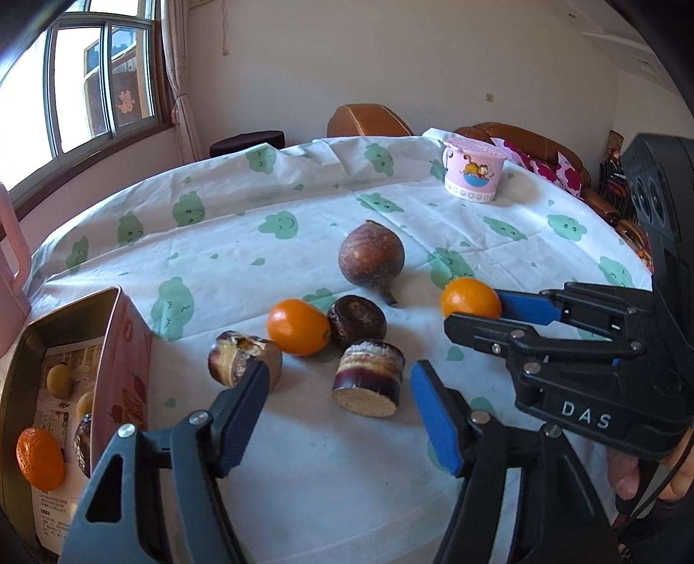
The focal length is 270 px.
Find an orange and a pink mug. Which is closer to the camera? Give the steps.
Orange: at (297, 326), depth ≈ 14.5 cm
Pink mug: at (473, 163), depth ≈ 30.4 cm
Compare the depths: 14.5 < 30.4
Closer: orange
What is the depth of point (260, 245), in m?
0.249
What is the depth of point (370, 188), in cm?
35.1
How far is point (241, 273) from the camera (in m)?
0.217
